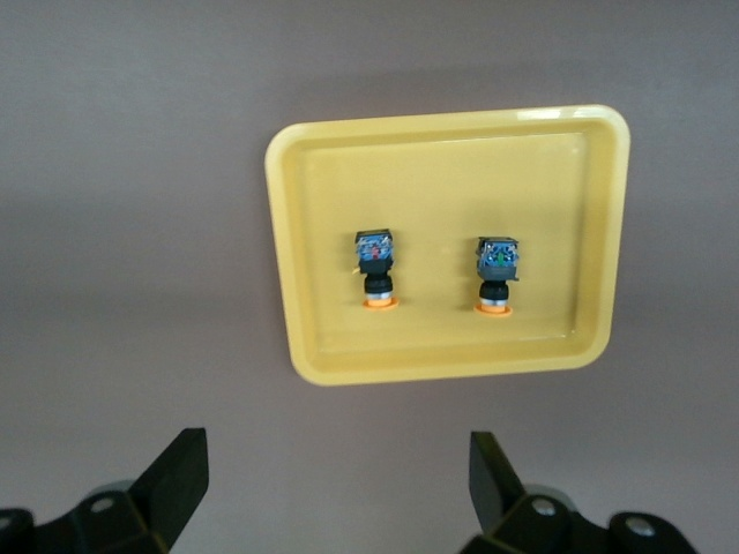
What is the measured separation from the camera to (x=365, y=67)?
40.4 centimetres

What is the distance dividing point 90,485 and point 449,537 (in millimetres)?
446

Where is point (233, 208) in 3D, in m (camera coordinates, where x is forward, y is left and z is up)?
(0.438, 0.136, 0.069)

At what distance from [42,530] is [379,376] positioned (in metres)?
0.39

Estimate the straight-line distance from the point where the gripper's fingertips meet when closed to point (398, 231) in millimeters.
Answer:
309

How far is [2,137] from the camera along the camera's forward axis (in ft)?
1.35

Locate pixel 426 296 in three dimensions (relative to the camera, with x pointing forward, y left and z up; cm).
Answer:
(47.3, -5.7, -1.8)

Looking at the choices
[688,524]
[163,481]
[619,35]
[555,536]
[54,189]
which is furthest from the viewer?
[688,524]

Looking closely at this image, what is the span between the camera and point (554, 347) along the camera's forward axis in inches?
19.14

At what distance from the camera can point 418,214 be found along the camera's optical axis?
44.6 cm

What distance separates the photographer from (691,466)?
54.4 centimetres

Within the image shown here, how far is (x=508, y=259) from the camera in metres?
0.44

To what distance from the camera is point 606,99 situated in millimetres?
417

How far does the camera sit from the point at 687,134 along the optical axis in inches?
16.87

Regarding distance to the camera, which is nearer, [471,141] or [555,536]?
[555,536]

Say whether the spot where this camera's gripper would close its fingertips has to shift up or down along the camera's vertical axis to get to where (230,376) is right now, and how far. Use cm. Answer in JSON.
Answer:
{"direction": "down", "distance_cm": 4.9}

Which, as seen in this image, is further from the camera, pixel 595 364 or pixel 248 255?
pixel 595 364

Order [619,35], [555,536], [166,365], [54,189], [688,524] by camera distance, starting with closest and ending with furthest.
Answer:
[555,536]
[619,35]
[54,189]
[166,365]
[688,524]

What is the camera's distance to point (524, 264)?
0.47 m

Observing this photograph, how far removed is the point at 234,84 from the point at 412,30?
6.60 inches

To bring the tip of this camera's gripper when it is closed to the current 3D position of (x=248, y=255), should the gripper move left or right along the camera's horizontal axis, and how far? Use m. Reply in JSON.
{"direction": "left", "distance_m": 0.114}

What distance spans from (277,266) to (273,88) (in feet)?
0.56

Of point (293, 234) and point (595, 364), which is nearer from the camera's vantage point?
point (293, 234)

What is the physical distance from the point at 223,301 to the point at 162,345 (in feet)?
0.28

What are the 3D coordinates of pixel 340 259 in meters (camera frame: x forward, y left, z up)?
(0.459, 0.033, 0.020)

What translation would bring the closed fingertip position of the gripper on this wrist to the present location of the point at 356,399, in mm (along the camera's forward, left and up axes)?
(341, 8, -77)

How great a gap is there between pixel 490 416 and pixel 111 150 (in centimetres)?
48.4
